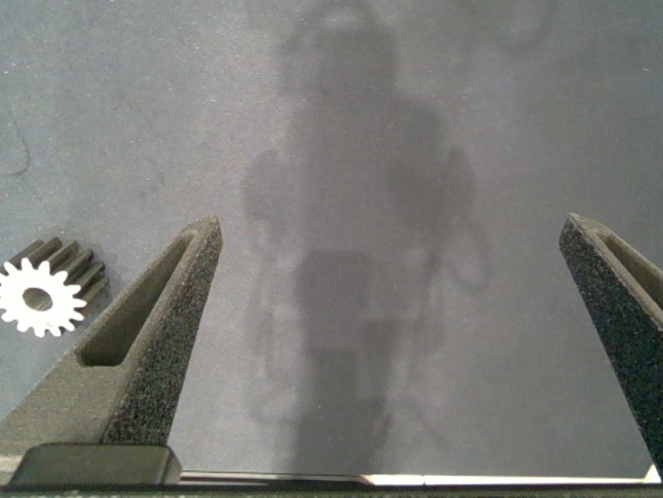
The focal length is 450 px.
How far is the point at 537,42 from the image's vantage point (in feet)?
0.755

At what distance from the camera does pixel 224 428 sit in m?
0.335

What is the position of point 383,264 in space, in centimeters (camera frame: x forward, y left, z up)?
(28.2, -3.3, -1.0)

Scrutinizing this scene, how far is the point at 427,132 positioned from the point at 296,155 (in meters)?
0.075

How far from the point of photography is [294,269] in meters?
0.282

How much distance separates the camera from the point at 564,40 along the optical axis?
0.230m

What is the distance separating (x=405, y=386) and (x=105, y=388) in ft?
0.906

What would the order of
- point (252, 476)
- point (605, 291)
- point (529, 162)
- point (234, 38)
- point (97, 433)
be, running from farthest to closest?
point (252, 476), point (529, 162), point (234, 38), point (605, 291), point (97, 433)

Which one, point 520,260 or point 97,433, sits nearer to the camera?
point 97,433

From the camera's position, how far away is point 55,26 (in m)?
0.226

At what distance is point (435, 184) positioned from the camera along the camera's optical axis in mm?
261

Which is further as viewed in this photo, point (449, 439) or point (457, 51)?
point (449, 439)

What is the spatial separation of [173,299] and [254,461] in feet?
0.986

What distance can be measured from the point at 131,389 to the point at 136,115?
20.7 cm

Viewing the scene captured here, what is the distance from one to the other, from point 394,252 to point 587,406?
0.204m

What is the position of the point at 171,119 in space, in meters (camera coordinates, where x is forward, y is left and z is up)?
(0.244, 0.085, 0.070)

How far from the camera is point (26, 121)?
0.800 ft

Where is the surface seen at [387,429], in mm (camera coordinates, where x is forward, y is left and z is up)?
(339, -43, -137)

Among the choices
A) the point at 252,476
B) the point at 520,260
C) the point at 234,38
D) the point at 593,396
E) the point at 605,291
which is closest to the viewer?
the point at 605,291

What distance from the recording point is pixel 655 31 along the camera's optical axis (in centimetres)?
22.9

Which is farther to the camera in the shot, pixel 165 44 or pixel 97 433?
pixel 165 44

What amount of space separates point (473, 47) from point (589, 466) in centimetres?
34.5

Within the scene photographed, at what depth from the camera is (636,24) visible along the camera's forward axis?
8.95 inches
